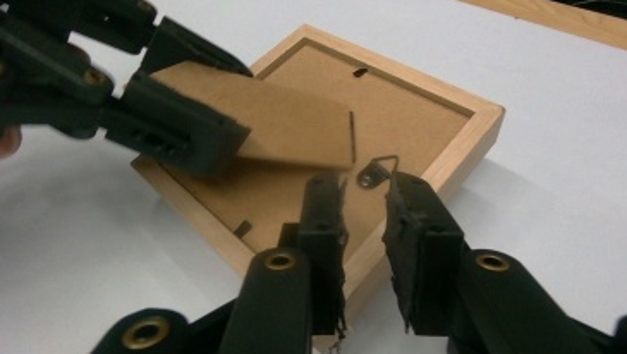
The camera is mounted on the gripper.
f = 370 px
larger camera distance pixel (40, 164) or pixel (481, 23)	pixel (481, 23)
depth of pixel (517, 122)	21.4 centimeters
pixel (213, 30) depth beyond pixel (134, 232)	13.7 centimeters
